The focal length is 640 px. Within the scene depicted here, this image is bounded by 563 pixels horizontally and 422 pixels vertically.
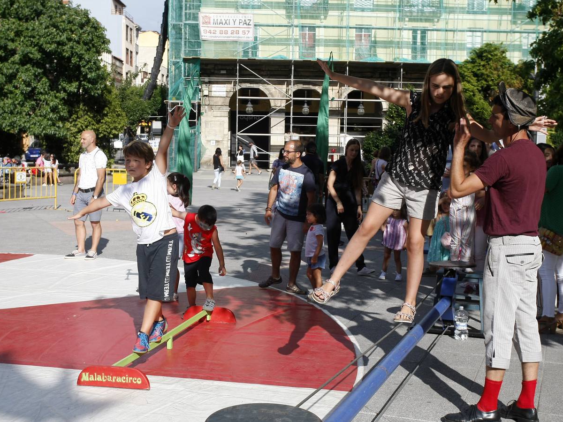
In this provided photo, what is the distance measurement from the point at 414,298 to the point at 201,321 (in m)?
3.06

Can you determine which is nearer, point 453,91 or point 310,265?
point 453,91

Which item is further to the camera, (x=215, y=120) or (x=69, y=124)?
(x=215, y=120)

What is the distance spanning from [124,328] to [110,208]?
1191 centimetres

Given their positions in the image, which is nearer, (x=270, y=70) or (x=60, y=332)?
(x=60, y=332)

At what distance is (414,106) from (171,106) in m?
32.1

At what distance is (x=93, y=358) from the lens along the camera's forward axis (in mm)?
5795

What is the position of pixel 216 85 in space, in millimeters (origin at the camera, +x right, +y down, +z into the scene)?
(-3742, -7177, 36662)

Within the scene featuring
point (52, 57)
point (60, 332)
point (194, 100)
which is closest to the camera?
point (60, 332)

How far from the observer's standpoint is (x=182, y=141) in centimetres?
1519

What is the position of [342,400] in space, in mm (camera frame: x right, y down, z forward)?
(270, 836, 2830)

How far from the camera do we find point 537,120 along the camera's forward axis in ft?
14.3

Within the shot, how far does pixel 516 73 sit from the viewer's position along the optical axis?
22956 millimetres

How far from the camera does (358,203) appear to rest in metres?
9.53

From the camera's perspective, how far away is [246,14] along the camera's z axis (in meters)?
34.1

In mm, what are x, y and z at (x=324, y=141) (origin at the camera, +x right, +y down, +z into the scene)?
(988, -1593, 14756)

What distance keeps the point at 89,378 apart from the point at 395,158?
292cm

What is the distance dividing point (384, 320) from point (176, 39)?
3105 cm

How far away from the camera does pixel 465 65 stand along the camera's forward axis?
93.7 ft

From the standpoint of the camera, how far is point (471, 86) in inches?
1084

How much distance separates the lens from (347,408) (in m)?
2.71

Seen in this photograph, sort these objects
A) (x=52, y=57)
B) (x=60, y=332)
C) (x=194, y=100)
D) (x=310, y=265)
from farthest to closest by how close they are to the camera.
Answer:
(x=194, y=100) > (x=52, y=57) > (x=310, y=265) > (x=60, y=332)

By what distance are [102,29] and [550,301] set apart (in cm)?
2799
